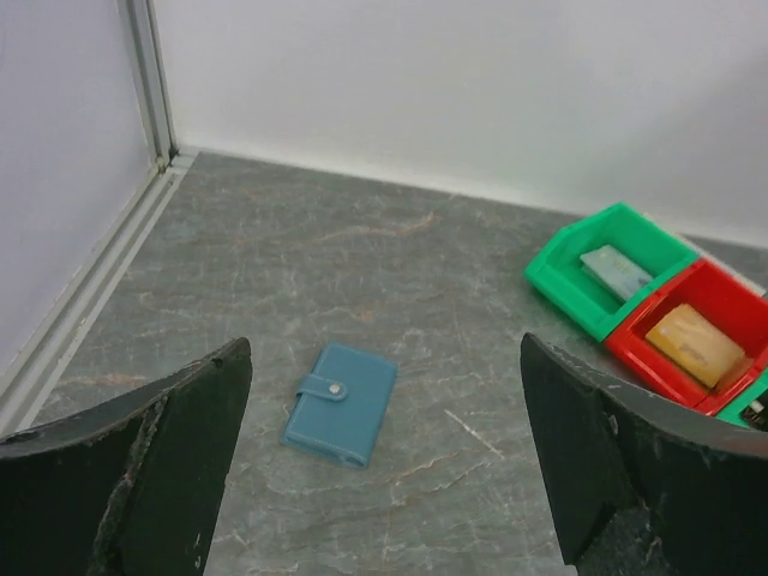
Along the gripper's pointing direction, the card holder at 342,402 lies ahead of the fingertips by 11.2 centimetres.
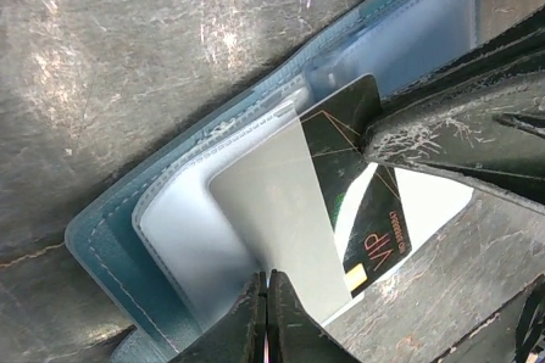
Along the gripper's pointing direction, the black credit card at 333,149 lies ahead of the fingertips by 2.5 centimetres.
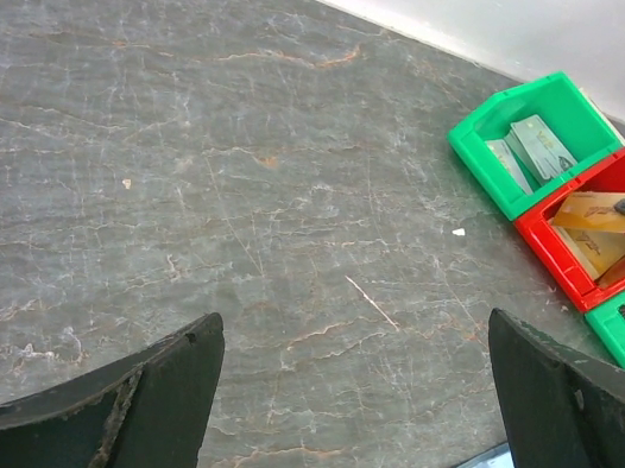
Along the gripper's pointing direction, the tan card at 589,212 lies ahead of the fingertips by 29.1 centimetres.
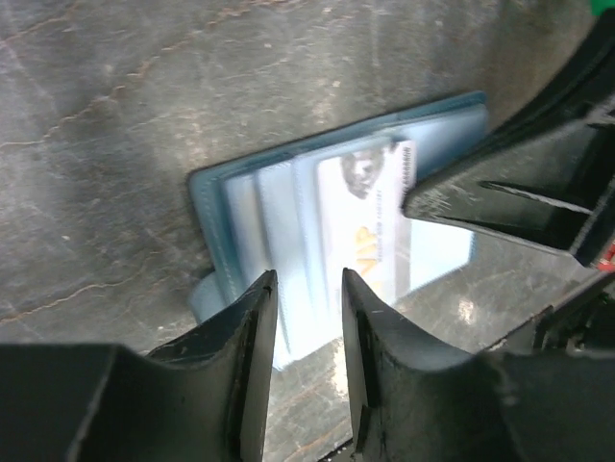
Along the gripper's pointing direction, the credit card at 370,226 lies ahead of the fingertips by 3.7 centimetres.
